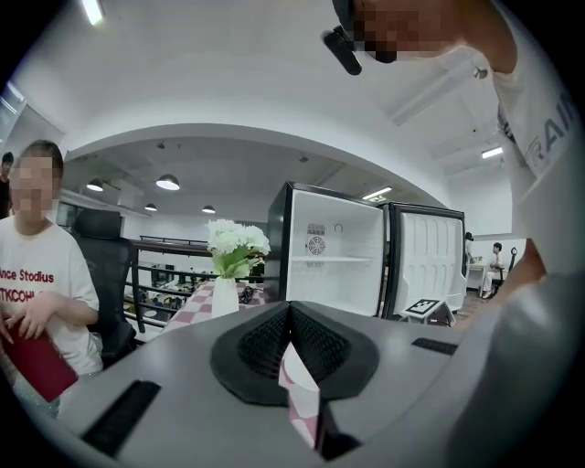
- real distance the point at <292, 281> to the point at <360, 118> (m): 2.5
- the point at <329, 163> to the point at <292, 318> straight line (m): 3.5
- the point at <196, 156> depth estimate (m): 2.6
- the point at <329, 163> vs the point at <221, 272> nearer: point at <221, 272>
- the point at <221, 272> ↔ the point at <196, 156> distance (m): 3.6
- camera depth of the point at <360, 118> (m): 1.6
